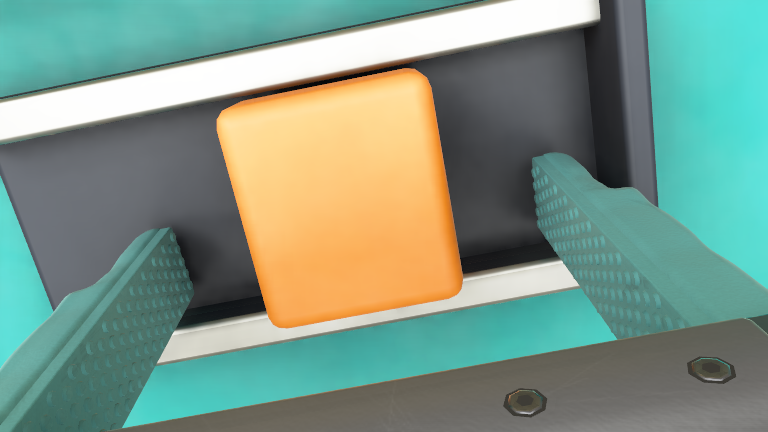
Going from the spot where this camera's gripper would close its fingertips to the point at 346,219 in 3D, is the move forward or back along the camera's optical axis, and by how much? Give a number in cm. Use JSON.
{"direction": "back", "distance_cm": 3.3}

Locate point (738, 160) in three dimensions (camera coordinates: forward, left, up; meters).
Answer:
(0.195, -0.116, 0.018)

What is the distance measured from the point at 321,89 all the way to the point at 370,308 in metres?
0.059

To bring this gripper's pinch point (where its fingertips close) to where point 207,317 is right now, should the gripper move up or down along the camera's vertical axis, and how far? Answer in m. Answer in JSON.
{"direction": "down", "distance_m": 0.028}

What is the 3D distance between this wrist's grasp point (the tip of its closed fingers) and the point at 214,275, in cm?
5.1

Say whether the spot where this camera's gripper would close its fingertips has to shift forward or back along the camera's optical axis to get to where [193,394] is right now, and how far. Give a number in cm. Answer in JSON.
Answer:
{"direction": "forward", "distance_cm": 3.1}

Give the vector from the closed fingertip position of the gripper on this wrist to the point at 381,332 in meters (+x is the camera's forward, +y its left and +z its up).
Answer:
(0.025, -0.007, -0.038)

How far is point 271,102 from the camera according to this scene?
0.146 meters

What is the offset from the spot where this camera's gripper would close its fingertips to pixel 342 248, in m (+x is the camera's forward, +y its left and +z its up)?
(-0.030, 0.002, -0.005)

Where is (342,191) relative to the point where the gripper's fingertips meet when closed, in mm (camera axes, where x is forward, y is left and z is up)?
(-35, 2, 10)

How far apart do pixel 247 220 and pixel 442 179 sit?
5.1 centimetres

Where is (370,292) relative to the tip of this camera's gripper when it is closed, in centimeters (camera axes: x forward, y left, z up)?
(-2.7, -0.5, -1.7)

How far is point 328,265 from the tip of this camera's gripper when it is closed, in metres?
0.031

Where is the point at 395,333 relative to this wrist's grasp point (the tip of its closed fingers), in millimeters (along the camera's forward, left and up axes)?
(26, -12, -38)

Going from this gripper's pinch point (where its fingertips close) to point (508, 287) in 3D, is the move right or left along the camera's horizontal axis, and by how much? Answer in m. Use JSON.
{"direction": "right", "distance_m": 0.046}

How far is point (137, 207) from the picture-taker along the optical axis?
7.41 inches

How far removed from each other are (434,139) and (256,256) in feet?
0.181

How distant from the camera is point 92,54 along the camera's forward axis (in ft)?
0.598

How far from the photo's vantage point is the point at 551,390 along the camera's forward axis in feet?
0.222

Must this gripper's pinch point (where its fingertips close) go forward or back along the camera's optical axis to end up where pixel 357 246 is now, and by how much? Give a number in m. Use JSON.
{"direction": "back", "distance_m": 0.031}
